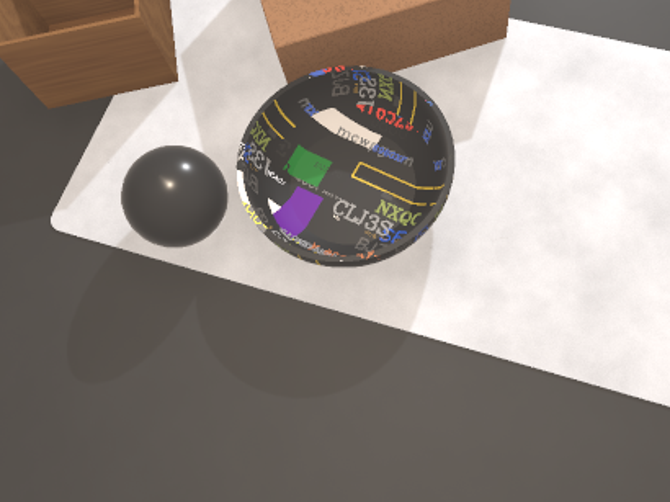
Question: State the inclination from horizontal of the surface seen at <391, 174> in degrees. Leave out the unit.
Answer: 0

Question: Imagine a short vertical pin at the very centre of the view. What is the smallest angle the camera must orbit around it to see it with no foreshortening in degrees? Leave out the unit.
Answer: 68

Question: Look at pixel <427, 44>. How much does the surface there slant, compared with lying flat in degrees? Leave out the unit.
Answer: 90

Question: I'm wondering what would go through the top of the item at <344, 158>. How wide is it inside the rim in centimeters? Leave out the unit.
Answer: 13.2

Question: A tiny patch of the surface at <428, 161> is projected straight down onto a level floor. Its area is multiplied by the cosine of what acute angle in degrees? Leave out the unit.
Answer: 46

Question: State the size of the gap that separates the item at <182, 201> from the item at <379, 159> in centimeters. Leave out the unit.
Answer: 1.1

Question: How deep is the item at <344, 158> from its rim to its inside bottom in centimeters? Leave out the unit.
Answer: 4.0

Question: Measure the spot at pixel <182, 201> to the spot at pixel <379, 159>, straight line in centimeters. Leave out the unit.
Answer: 13.8

